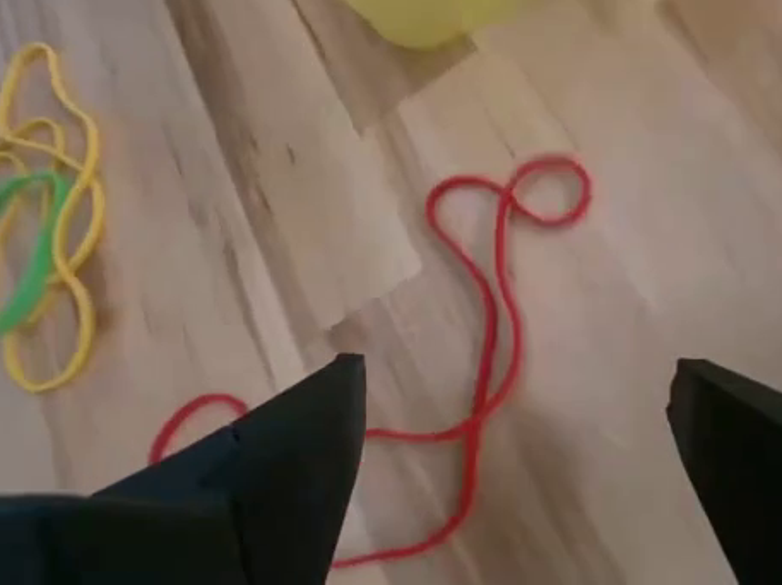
Still short of the yellow bin at (425, 5) after the jaws advance 2.6 cm straight ahead? Yes.
How far should the hand move laterally to line up with the yellow bin at (425, 5)? A rough figure will do. Tell me briefly. From here, 2 cm to the left.
